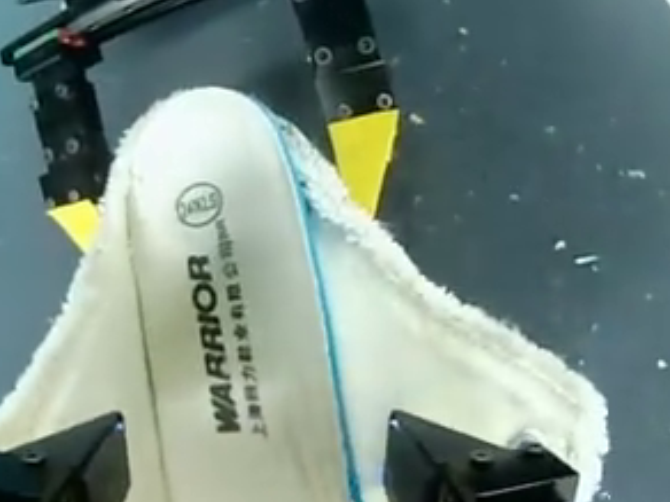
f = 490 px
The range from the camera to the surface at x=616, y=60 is 15.5 cm.
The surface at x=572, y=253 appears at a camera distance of 14.5 cm.
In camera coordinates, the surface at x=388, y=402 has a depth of 10.7 cm.
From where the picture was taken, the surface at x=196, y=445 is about 10.7 cm away.
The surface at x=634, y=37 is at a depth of 15.5 cm.
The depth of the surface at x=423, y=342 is 10.9 cm.
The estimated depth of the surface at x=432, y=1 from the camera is 17.9 cm.
